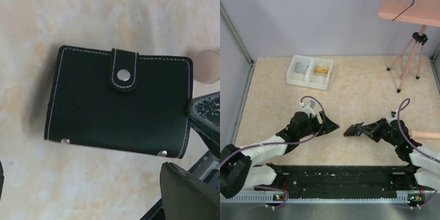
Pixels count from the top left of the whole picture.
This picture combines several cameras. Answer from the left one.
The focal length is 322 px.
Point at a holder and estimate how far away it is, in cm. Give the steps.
Location: (119, 102)
Edges: (51, 90), (186, 108)
Size in pixels = sqrt((186 - 51)^2 + (108 - 90)^2) = 136 px
True size: about 10.1 cm
Depth = focal length * true size / size in pixels = 322 * 10.1 / 136 = 23.9 cm
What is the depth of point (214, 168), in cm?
56.5
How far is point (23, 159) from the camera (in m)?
0.241
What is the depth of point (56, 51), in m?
0.263
